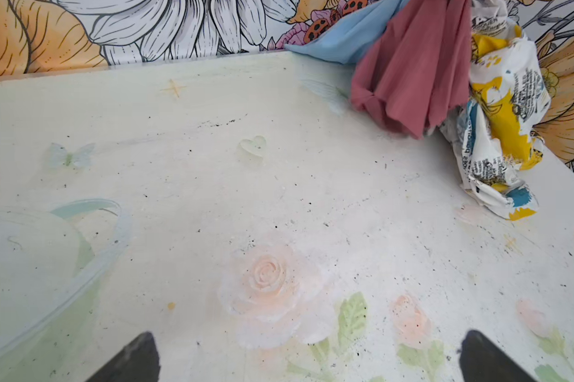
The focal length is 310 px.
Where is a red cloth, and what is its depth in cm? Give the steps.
Position in the image: (411, 71)
Edge pixels: (390, 19), (468, 77)
Apparent size = √((468 - 390)² + (77 - 19)²) = 97 px
Real size ≈ 13.5 cm
Distance = focal length · real size / apparent size = 310 · 13.5 / 97 = 43.1 cm
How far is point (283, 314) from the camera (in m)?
0.287
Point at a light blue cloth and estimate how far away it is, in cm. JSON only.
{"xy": [347, 41], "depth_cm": 51.0}
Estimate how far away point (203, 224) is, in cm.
31.7
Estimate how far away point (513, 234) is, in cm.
42.0
